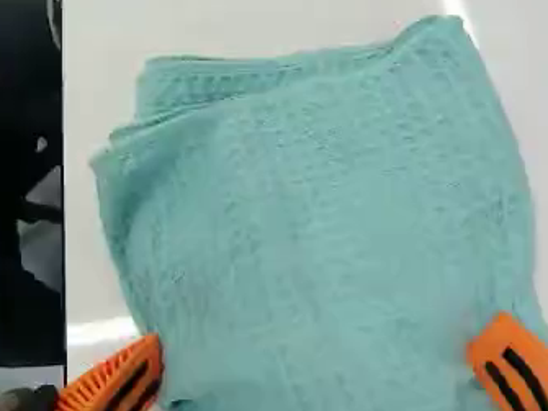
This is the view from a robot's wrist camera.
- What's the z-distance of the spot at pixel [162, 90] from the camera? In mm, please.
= 151
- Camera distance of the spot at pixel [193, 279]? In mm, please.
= 129
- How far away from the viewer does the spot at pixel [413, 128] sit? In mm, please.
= 134
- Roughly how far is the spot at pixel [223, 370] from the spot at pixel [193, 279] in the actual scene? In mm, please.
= 31
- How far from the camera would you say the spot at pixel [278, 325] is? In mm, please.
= 117
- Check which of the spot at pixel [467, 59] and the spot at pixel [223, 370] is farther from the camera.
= spot at pixel [467, 59]
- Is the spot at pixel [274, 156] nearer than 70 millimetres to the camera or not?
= Nope
